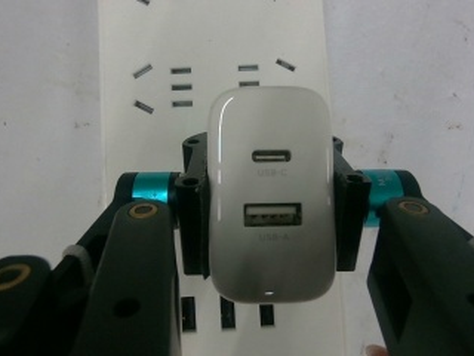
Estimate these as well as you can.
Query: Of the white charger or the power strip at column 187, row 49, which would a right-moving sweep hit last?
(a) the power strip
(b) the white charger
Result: b
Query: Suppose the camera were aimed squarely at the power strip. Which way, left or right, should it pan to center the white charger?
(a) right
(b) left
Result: a
